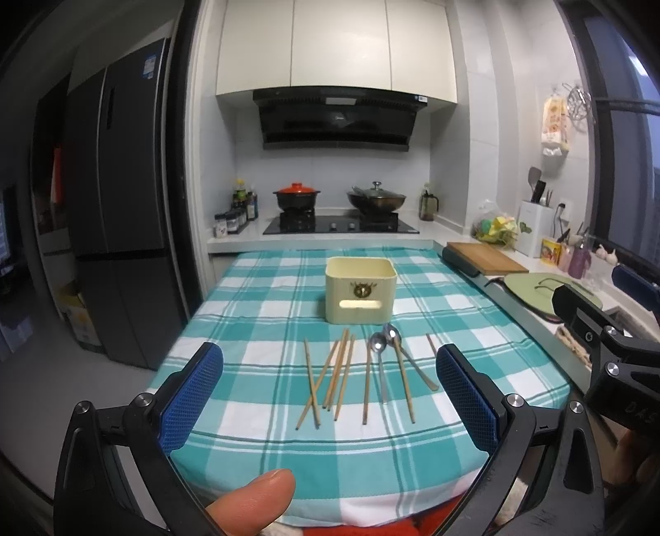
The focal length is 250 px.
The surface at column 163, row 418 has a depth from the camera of fifty-seven millimetres.
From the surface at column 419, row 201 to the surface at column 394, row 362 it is one thousand three hundred eighty-five millimetres.
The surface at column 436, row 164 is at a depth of one thousand four hundred four millimetres.
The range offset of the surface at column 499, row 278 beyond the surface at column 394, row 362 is one hundred seventy-nine millimetres.
